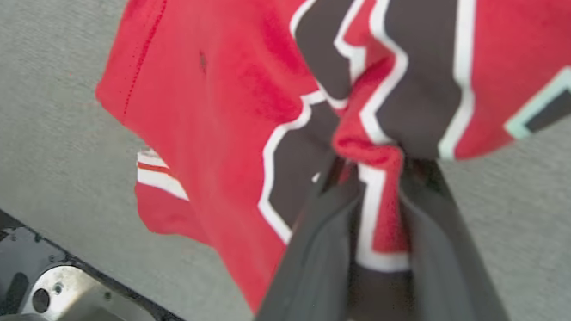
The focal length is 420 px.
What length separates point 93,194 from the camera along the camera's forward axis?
27.7 centimetres

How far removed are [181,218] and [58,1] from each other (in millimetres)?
147

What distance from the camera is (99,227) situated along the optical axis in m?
0.28

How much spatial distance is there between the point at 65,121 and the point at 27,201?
0.06 meters

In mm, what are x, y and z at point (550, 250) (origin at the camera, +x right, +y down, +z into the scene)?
(127, 45, 190)

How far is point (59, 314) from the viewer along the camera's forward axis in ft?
1.77

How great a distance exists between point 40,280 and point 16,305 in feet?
0.16

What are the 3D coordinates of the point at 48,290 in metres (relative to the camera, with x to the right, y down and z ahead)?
(-0.261, 0.143, 0.550)

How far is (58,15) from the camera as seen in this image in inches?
10.40

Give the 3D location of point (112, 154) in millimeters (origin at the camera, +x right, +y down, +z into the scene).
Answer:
(-97, -5, 266)

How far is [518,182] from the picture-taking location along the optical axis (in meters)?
0.19

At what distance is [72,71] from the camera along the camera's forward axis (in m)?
0.27

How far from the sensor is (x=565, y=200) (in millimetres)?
185

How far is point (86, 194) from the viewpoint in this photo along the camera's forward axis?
28.0 cm

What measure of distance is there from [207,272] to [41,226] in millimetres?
118

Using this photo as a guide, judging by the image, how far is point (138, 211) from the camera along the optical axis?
26.6 centimetres
